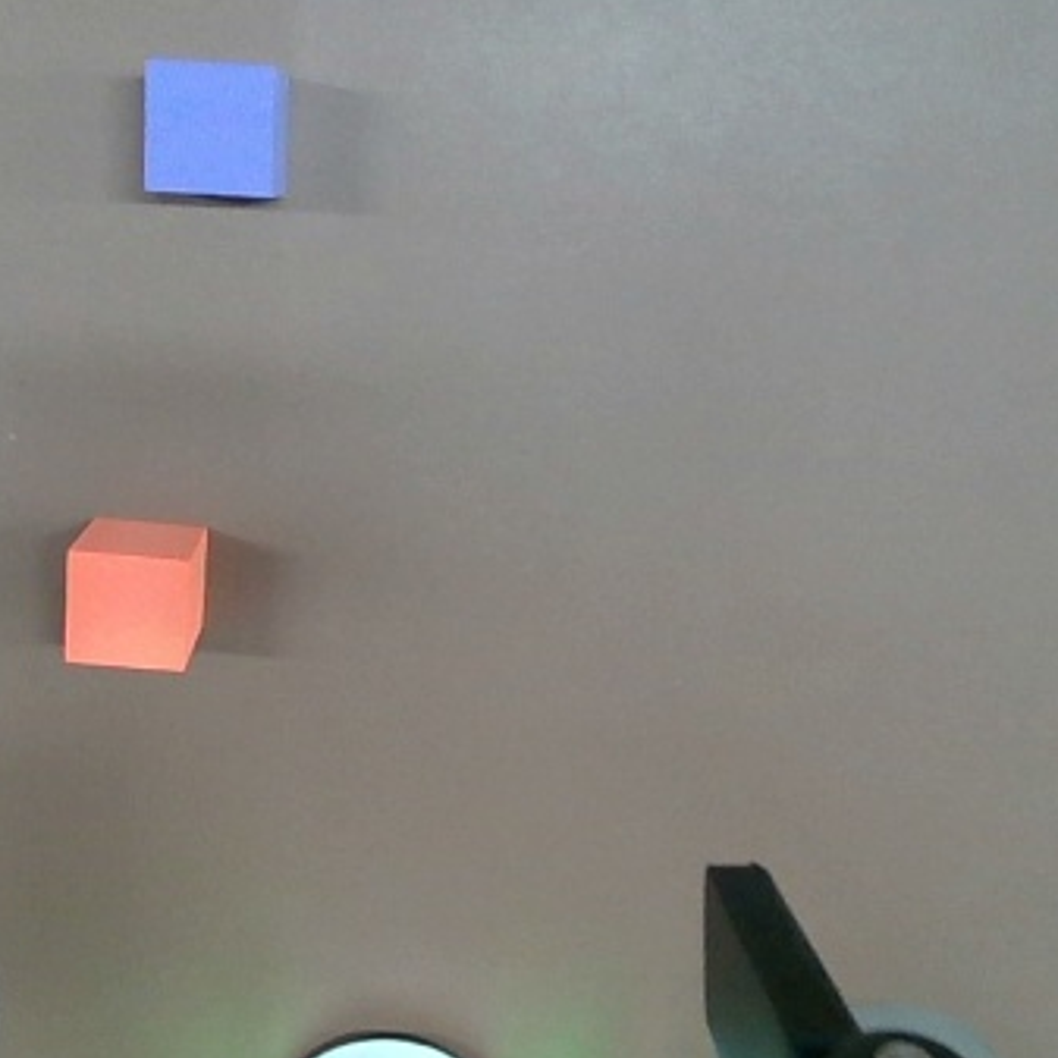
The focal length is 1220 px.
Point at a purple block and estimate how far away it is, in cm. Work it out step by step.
Position in the image: (208, 124)
Opposite edges: (142, 130), (290, 130)
Size in the image = 290 - 142 = 148 px
Physical size: about 6.9 cm
Depth = focal length * physical size / size in the image = 1220 * 6.9 / 148 = 56.9 cm
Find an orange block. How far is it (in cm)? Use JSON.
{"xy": [133, 594], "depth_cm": 61.5}
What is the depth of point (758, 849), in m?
0.713
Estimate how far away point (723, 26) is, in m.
0.607
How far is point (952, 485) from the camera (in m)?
0.661
